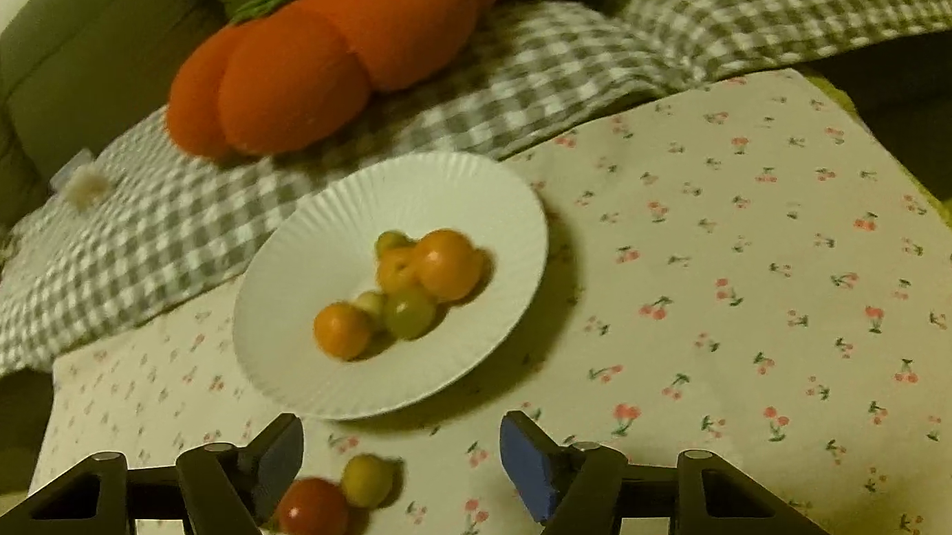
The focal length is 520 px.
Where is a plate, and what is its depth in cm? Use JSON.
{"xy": [319, 257], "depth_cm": 37.7}
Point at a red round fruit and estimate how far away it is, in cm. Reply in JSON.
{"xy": [311, 511], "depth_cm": 24.3}
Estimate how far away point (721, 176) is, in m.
0.29
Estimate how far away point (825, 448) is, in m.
0.17
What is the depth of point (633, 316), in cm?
26.3
